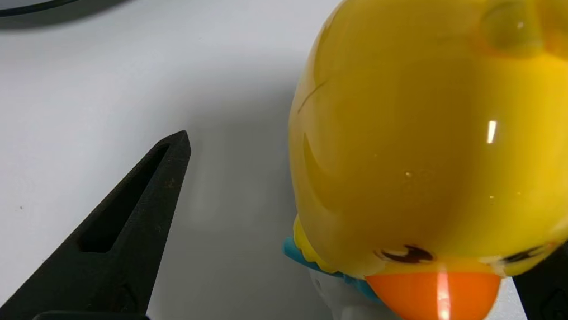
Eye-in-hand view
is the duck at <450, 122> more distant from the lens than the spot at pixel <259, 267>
No
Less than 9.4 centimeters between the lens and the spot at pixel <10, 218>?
No
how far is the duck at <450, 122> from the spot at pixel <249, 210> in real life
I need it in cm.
Close to 11.3 centimeters.
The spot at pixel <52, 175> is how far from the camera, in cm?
16.1 centimeters.
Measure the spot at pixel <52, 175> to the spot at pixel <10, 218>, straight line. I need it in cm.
2.3 centimeters
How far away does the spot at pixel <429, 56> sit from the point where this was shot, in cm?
5.1 centimeters from the camera.
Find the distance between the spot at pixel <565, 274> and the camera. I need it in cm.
It's 7.6 centimeters away.
